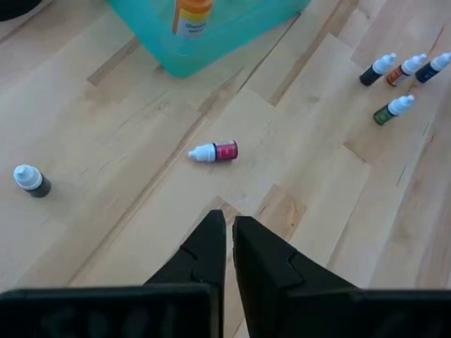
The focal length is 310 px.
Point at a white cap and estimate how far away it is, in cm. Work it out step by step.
Position in the image: (27, 175)
Endpoints: (28, 164), (28, 189)
Size in the image = 189 - 164 = 25 px
True size ≈ 2.0 cm
Distance = focal length × true size / size in the image = 310 × 2.0 / 25 = 24.8 cm
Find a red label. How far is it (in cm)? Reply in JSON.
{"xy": [225, 148], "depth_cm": 29.7}
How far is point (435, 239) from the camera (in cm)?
33.1
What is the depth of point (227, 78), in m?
0.347
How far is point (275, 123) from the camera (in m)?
0.340
